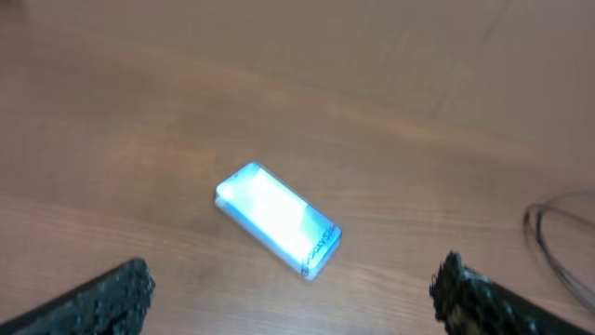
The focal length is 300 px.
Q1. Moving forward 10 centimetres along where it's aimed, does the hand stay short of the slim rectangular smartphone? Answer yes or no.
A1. Yes

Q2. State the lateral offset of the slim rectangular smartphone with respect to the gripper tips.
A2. 0.7 centimetres left

